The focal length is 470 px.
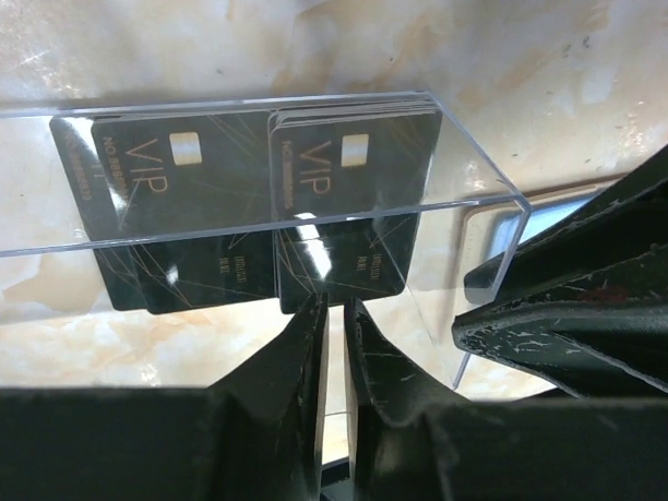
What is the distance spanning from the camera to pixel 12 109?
0.135 metres

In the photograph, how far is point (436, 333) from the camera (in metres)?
0.261

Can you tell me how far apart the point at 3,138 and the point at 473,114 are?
15.3cm

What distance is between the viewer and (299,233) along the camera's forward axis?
0.177 m

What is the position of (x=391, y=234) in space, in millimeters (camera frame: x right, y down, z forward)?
(23, -7, 188)

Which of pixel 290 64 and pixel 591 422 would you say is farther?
pixel 290 64

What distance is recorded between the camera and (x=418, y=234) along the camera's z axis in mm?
204

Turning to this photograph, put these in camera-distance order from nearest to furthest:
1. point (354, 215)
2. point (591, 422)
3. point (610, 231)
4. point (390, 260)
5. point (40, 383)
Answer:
point (591, 422), point (610, 231), point (354, 215), point (390, 260), point (40, 383)

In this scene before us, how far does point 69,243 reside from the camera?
17.0 centimetres

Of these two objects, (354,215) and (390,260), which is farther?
(390,260)

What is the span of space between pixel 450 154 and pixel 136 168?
0.359 feet

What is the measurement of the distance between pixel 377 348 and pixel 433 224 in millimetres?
112

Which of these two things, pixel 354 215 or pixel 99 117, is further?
pixel 354 215

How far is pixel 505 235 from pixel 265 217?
110mm

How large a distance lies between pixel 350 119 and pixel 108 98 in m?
0.075

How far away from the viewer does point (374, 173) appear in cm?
16.9

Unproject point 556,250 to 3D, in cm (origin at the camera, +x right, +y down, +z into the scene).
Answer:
(6.1, 0.0, 12.8)

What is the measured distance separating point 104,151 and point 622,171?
0.207m

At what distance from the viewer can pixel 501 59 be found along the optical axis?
15.6 cm

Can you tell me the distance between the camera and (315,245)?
0.598ft

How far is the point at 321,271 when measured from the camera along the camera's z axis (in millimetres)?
192

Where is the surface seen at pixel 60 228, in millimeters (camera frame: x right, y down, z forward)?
(-97, -8, 165)

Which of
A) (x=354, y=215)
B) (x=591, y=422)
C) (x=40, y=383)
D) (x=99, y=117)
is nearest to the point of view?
(x=591, y=422)
